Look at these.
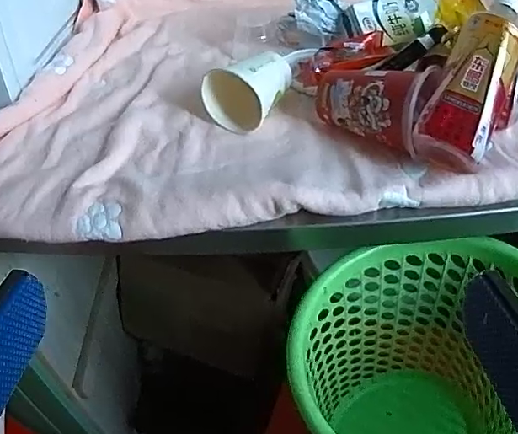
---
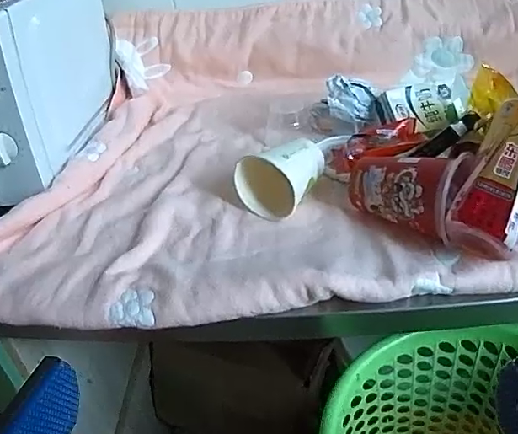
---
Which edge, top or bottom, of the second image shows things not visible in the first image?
Top.

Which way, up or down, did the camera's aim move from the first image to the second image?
Up.

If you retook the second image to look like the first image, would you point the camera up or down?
Down.

